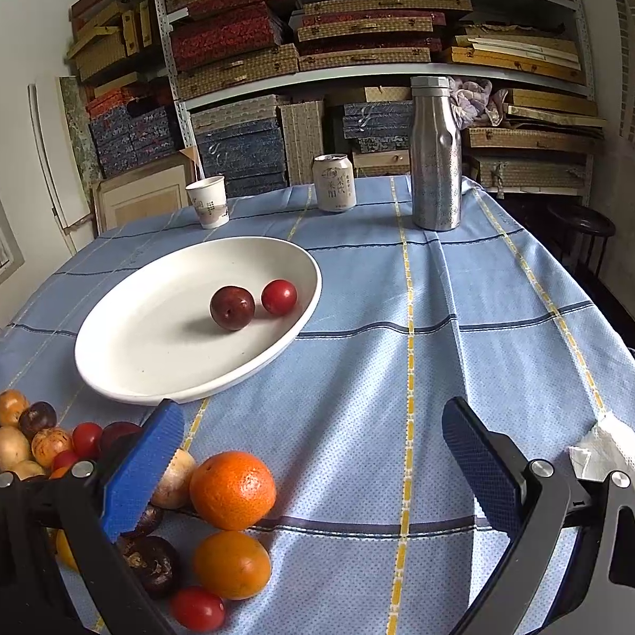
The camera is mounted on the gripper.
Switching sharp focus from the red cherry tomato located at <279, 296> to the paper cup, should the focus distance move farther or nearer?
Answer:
Farther.
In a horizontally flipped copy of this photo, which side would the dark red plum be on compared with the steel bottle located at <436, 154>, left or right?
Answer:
Right.
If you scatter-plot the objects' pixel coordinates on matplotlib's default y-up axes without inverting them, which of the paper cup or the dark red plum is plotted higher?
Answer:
The dark red plum.
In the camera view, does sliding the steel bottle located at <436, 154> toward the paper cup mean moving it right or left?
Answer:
Left.
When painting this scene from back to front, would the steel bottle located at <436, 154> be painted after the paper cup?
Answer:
Yes.
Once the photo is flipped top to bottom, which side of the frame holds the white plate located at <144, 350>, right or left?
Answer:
Left.
